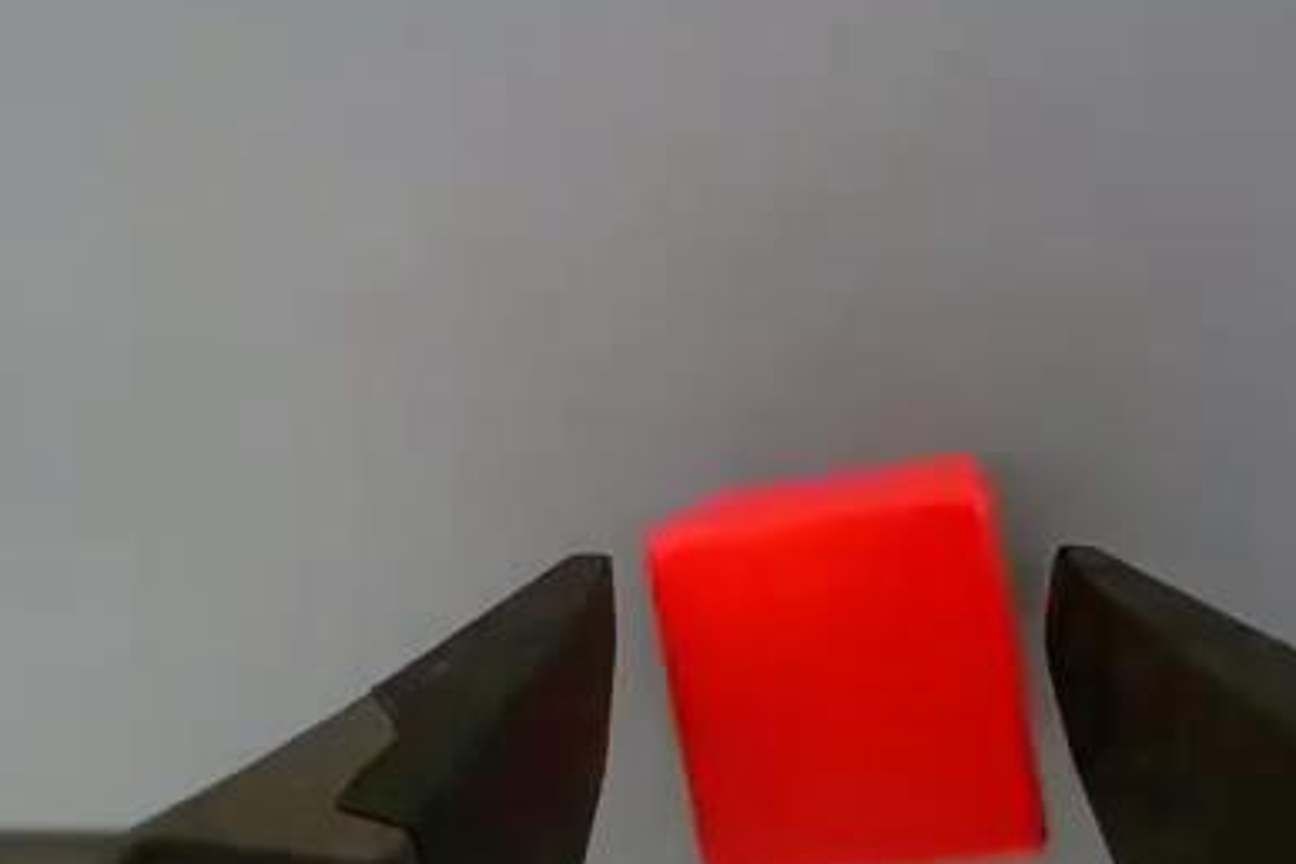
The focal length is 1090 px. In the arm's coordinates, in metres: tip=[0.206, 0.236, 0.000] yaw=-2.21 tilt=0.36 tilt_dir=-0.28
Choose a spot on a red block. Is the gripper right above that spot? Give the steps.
Red block: at (842, 668)
Where the gripper would land: (828, 611)
Error right in the picture ≈ 0.002 m
Error up in the picture ≈ -0.001 m
Picture right, in the arm's axes = (cos(yaw), sin(yaw)) = (cos(-2.21), sin(-2.21)) = (-0.597, -0.803)
Picture up, in the arm's axes = (-sin(yaw), cos(yaw)) = (0.803, -0.597)
Move = error right * picture right + error up * picture up = 0.002 * (-0.597, -0.803) + (-0.001) * (0.803, -0.597) = (-0.002, -0.001) m
Target = tip + move = (0.206, 0.236) + (-0.002, -0.001) = (0.204, 0.235) m
Length of the move = sqrt((-0.002)^2 + (-0.001)^2) = 0.002 m
Lined up (within 0.02 m)? 0.002 < 0.02, so yes
